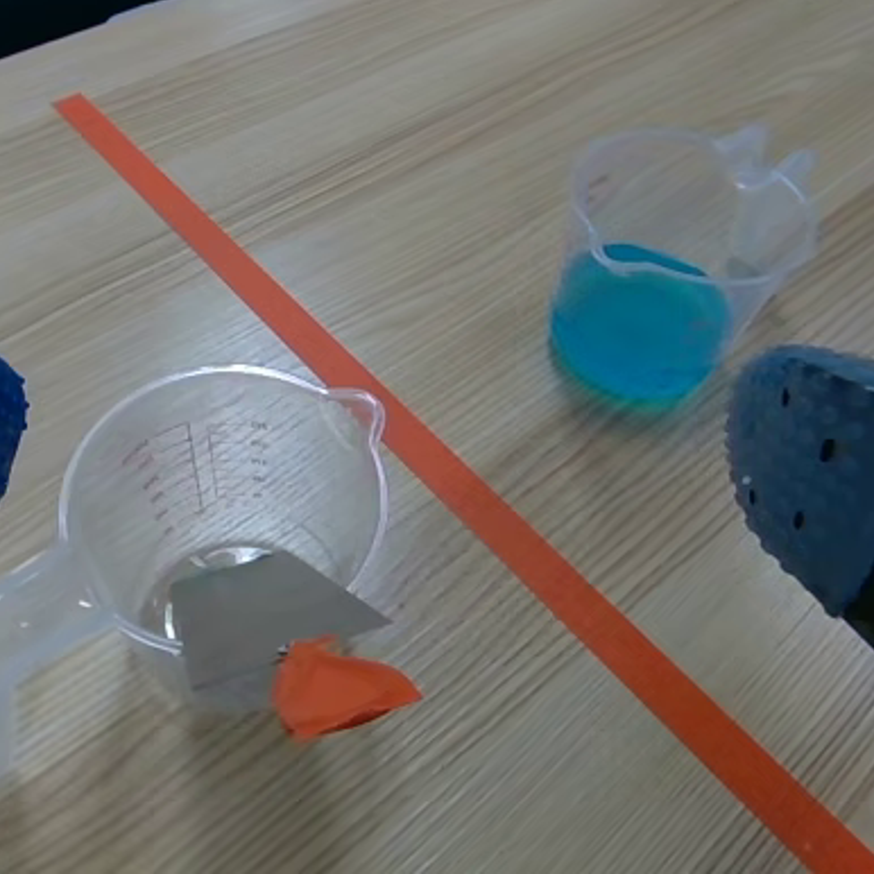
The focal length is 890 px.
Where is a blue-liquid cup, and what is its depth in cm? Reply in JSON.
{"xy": [689, 229], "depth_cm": 40.7}
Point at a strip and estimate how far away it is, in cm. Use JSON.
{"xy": [678, 703], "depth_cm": 30.3}
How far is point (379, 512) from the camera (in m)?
0.248
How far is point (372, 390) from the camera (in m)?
0.390
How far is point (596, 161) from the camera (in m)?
0.367
